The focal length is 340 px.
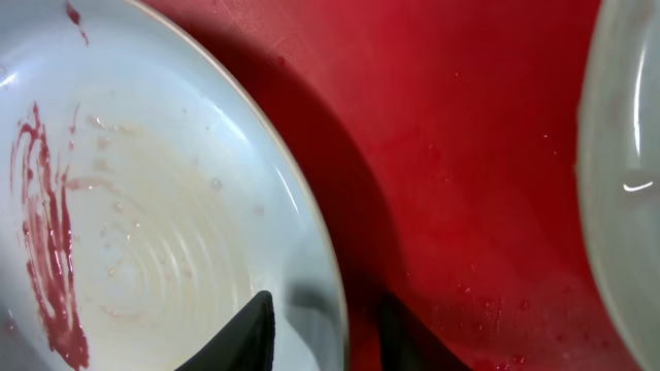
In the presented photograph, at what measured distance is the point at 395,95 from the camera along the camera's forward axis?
0.08 meters

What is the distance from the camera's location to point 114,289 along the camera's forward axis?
12.0cm

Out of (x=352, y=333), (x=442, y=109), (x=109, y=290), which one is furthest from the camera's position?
(x=109, y=290)

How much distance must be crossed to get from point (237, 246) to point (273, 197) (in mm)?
20

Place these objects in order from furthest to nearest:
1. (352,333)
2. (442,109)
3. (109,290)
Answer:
(109,290)
(352,333)
(442,109)

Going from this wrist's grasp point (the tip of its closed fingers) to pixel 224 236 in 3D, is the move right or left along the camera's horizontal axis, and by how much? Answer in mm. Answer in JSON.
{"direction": "left", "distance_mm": 31}

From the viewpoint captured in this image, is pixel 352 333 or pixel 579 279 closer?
pixel 579 279

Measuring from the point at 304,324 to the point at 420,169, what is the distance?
5.5 centimetres

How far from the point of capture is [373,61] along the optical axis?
8.2 centimetres

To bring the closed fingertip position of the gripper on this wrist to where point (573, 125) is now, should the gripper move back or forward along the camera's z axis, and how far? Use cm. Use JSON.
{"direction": "back", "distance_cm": 2.1}

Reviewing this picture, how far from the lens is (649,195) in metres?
0.07

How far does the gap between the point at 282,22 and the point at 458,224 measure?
0.227 feet

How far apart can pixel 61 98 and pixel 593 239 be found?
15.7cm

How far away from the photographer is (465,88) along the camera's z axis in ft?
0.26

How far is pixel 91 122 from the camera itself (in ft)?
0.35

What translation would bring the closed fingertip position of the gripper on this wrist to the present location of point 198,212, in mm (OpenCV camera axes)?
(-39, -26, 6)

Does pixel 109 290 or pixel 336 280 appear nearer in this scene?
pixel 336 280

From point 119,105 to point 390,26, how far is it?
8.3cm

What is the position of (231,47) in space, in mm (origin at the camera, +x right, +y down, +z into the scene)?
(-26, -37, 91)

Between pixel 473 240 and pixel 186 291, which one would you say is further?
pixel 186 291

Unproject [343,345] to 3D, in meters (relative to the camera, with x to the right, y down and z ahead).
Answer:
(0.005, 0.045, 0.094)

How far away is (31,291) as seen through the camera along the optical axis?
0.449 feet

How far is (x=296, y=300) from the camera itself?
96 mm

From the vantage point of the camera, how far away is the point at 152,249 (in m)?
0.11

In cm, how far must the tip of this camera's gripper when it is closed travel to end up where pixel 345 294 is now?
0.8

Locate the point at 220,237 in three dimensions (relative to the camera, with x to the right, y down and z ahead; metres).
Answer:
(-0.032, 0.016, 0.101)

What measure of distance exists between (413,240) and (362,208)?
1.6cm
